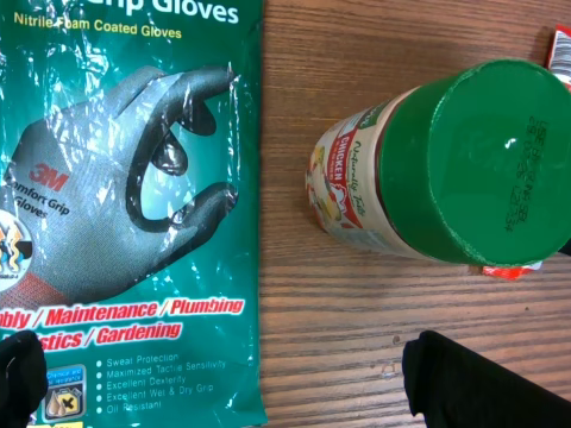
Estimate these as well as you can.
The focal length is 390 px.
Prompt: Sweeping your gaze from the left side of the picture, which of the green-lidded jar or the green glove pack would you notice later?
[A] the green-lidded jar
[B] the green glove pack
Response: A

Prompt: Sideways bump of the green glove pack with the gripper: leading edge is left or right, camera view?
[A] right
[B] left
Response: B

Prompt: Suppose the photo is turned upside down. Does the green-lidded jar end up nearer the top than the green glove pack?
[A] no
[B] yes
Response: B

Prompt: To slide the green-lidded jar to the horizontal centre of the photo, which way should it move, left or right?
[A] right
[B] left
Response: B

